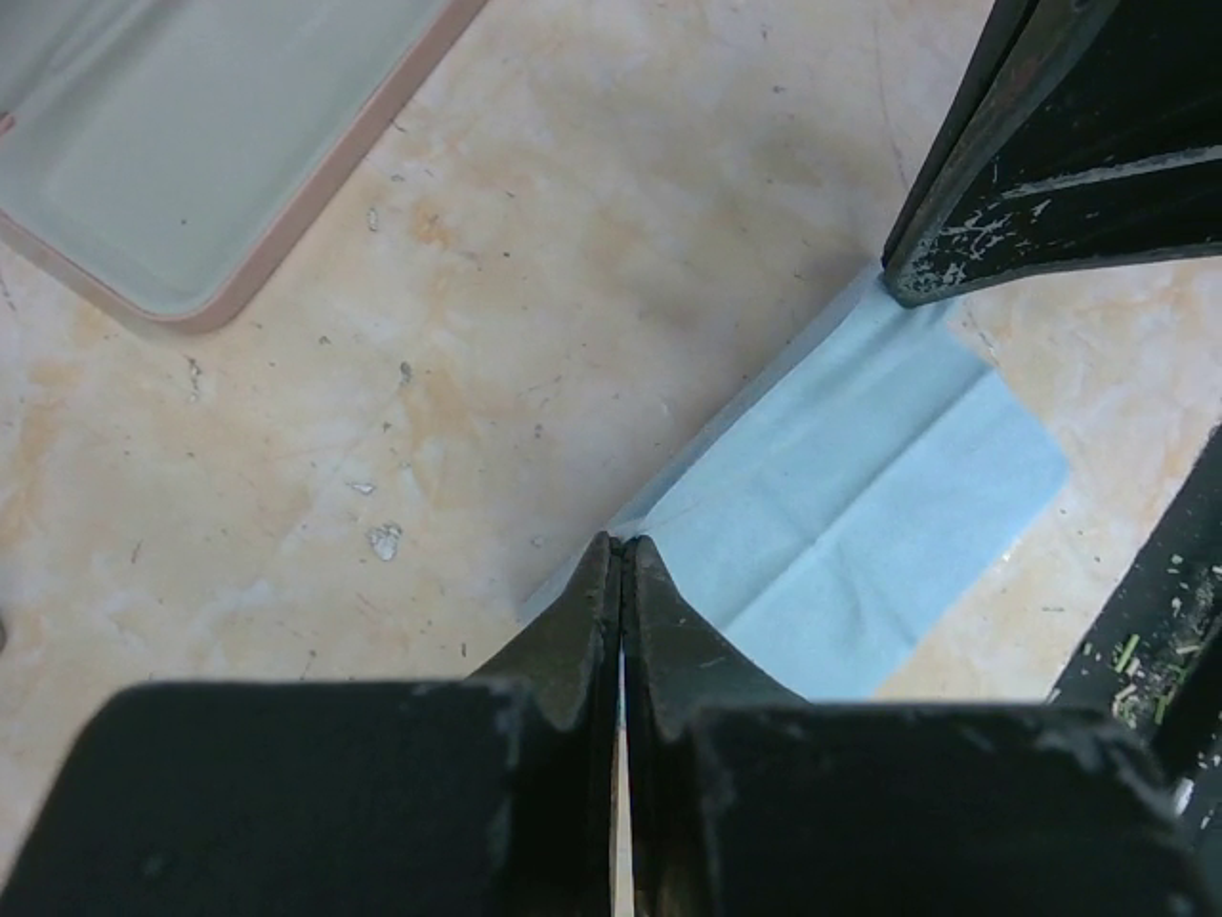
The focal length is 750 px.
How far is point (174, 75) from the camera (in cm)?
19.6
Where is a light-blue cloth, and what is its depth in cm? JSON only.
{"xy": [871, 472], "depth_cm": 19.8}
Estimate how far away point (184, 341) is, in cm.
19.1
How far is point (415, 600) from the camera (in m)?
0.189
